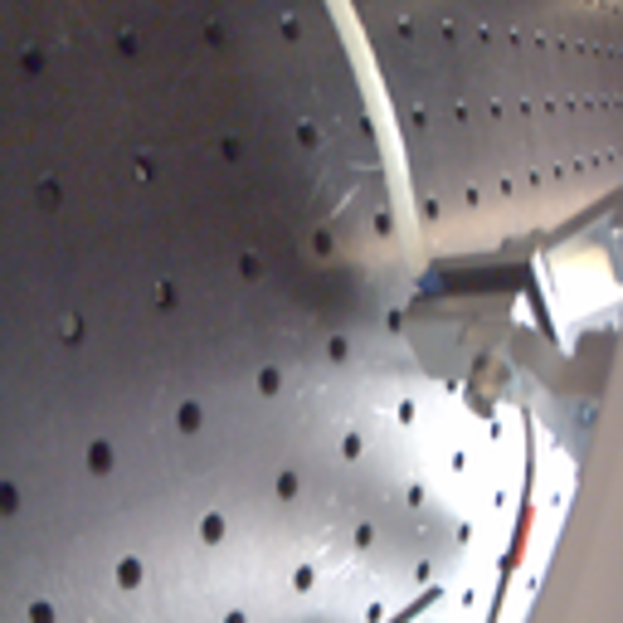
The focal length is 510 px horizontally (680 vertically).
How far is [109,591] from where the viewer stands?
112 millimetres

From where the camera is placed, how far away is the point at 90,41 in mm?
106

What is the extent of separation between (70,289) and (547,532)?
224mm

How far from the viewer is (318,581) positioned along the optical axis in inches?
5.83

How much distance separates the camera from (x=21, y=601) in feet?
0.328

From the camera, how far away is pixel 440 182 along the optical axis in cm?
17.3

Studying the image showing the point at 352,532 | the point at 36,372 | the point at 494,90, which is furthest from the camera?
the point at 494,90

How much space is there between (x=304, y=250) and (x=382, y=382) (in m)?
0.042

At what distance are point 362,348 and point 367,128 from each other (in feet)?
0.171

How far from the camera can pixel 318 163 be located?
144 millimetres

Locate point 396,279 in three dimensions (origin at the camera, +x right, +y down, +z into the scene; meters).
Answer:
(0.026, -0.008, 0.162)

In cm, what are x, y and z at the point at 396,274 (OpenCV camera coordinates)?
(2.6, -1.0, 16.2)

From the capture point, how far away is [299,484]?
143 millimetres

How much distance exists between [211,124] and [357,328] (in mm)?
62

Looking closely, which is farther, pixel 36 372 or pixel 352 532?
pixel 352 532

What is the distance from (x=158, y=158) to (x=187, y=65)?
0.78 inches

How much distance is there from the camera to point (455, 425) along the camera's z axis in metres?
0.181

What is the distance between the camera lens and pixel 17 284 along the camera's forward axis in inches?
3.91

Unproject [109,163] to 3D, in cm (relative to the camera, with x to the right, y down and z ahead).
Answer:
(-4.8, -2.7, 11.0)

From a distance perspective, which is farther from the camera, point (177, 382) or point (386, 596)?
point (386, 596)

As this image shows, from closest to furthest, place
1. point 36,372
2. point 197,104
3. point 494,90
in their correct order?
point 36,372 < point 197,104 < point 494,90

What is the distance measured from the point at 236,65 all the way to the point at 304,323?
0.184 feet

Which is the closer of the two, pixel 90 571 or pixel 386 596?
pixel 90 571
